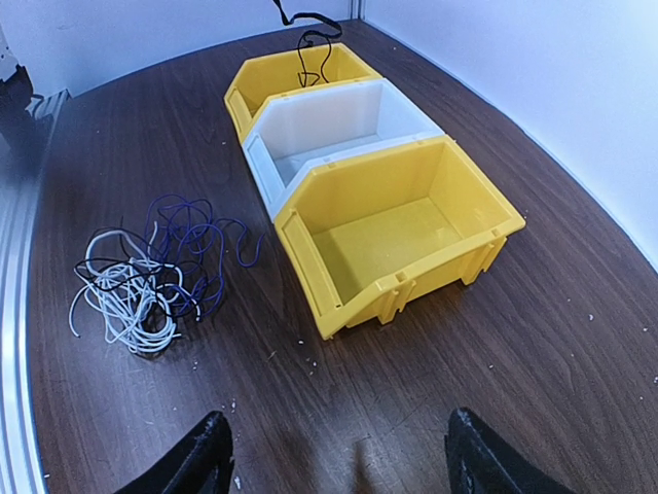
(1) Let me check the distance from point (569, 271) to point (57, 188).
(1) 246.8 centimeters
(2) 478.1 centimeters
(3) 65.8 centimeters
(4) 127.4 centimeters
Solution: 3
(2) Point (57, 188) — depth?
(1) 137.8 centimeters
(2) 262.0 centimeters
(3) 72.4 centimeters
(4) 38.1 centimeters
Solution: 4
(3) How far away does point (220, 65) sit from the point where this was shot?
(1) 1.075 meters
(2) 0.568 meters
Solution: 2
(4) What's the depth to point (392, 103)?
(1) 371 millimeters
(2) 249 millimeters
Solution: 1
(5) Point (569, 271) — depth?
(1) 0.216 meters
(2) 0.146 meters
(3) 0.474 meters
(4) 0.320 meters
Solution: 4
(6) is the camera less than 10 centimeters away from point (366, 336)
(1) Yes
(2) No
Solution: 2
